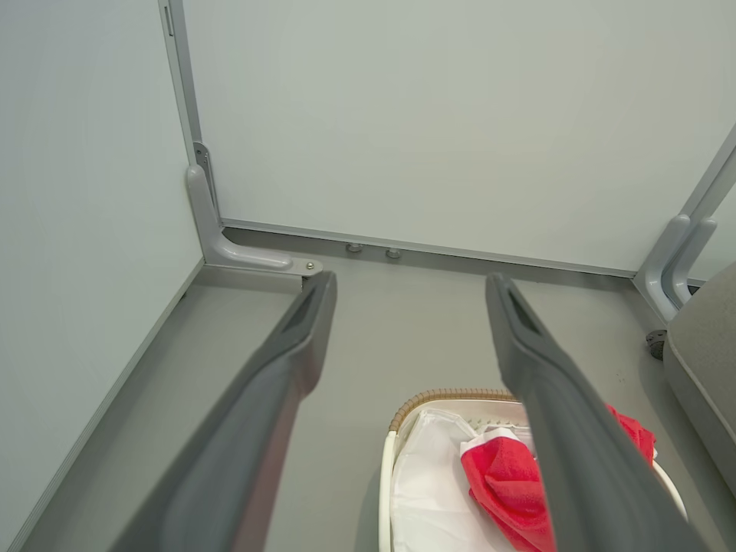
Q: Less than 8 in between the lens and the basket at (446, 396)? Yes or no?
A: no
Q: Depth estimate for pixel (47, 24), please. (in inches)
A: 12.9
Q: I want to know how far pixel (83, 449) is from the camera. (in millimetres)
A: 507
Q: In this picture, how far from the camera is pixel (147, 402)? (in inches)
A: 22.5
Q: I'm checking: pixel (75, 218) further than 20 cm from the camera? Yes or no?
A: yes
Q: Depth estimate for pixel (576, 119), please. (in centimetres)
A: 63.5
